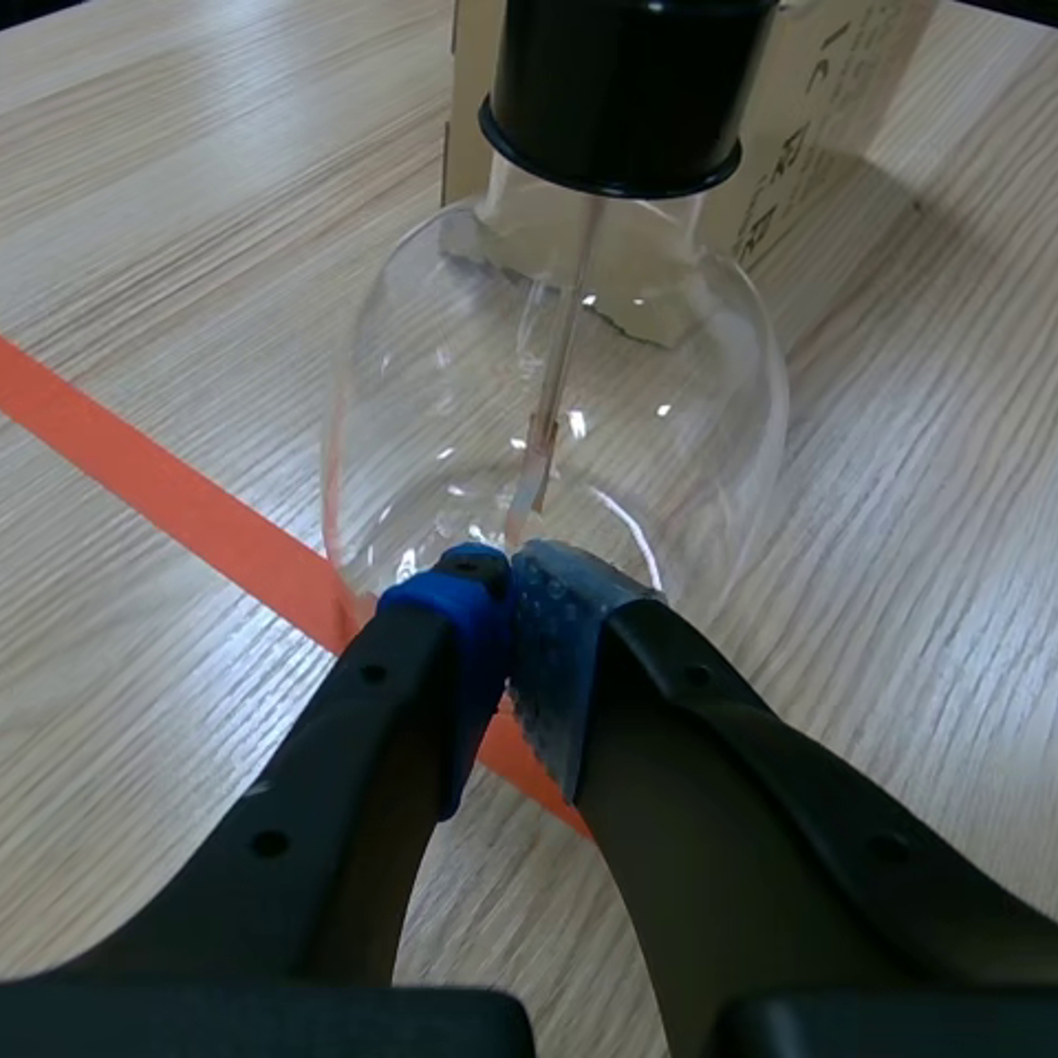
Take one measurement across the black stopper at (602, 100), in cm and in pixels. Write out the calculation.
Actual span ≈ 3.8 cm
Edges: (483, 100), (748, 100)
Span in the image = 748 − 483 = 265 px
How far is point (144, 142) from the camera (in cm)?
34.4
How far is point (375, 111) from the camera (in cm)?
36.9
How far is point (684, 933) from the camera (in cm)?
8.8
